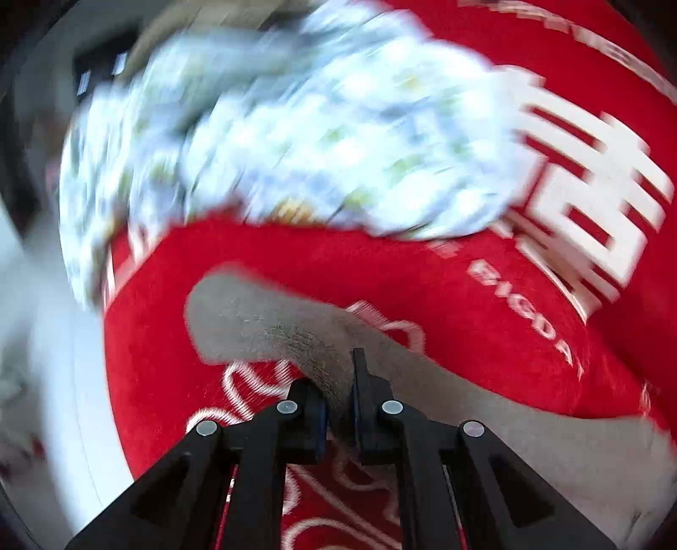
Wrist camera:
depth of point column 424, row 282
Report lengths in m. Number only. 0.214
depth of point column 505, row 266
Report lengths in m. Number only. 0.259
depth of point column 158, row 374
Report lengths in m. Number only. 0.141
